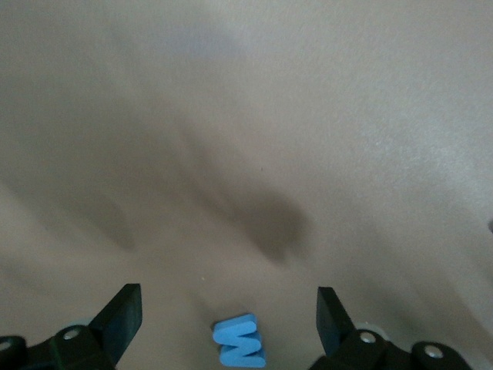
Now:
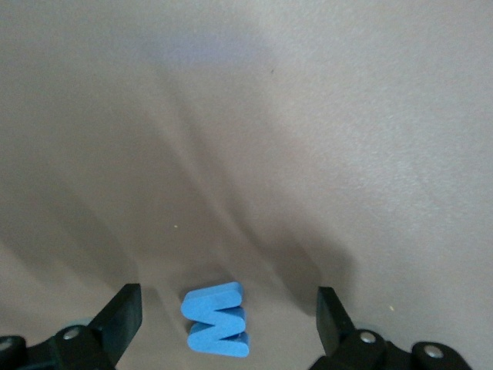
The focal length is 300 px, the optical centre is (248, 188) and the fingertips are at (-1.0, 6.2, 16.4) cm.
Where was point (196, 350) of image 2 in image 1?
[227, 365]
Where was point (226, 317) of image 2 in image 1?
[246, 340]
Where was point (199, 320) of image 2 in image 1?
[226, 343]
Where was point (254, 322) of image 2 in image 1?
[268, 341]
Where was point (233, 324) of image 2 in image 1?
[252, 345]
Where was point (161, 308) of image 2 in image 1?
[198, 338]
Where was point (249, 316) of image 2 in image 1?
[263, 337]
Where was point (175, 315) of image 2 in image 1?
[209, 343]
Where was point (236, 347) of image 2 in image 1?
[255, 361]
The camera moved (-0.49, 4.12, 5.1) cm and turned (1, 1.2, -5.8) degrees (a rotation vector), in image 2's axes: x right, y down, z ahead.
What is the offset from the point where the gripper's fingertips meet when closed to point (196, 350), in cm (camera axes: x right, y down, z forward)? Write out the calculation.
In image 1: (227, 365)
Lens distortion: small, but there's too little parallax to triangulate reliably
Depth by eye ≈ 15.4 cm
Right of the camera = (x - centre x) * depth / focal length = (196 - 248) * 15.4 / 300 = -2.7 cm
Down from the camera = (y - centre y) * depth / focal length = (350 - 188) * 15.4 / 300 = 8.3 cm
Offset = (right, down, depth) - fingertips = (-2.7, 8.3, 15.4) - (-1.0, 6.2, 16.4) = (-1.7, 2.1, -1.0) cm
Is that point where the fingertips would close? no
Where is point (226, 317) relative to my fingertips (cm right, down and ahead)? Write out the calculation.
In image 1: (246, 340)
Lens distortion: small
Corrected for the turn = (246, 340) rotated by (-1, -1.2, 5.8) degrees = (224, 345)
Shift in y = 345 - 317 = 28 px
Pixels from centre = 345 - 188 = 157 px
Depth = (focal length * move down - pixels from centre * move ahead) / shift = (300 * 4.12 - 157 * 5.1) / 28 = (1236 - 800.7) / 28 = 435.3 / 28 = 15.5 cm
Right of the camera = (x - centre x) * depth / focal length = (226 - 248) * 15.5 / 300 = -1.1 cm
Down from the camera = (y - centre y) * depth / focal length = (317 - 188) * 15.5 / 300 = 6.7 cm
Offset = (right, down, depth) - fingertips = (-1.1, 6.7, 15.5) - (-1.0, 6.2, 16.4) = (-0.1, 0.5, -0.9) cm
Is that point where the fingertips would close? yes
